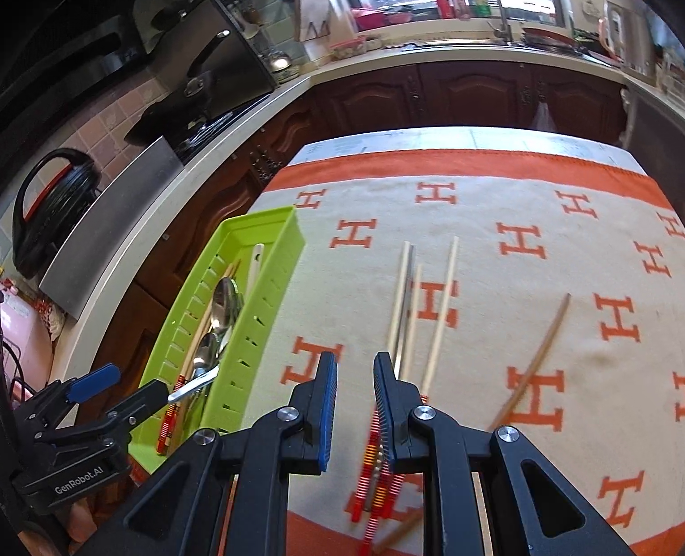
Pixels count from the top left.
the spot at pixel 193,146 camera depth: 21.1in
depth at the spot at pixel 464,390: 6.4in
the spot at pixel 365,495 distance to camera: 5.4in
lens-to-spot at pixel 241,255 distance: 13.5in
